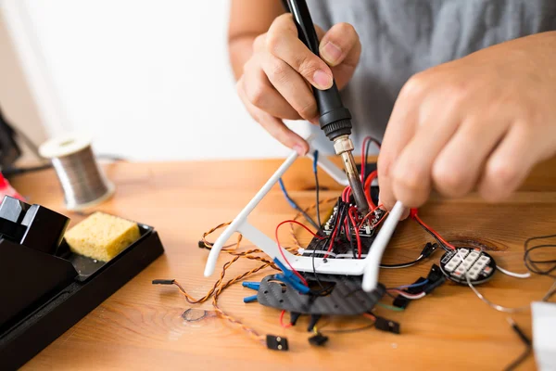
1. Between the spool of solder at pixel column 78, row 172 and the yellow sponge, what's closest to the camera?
Closer: the yellow sponge
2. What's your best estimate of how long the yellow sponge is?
About 0.053 meters.
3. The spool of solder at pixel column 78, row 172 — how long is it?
0.071 meters, roughly.
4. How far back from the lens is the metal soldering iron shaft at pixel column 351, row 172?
I'd say 0.415 meters.
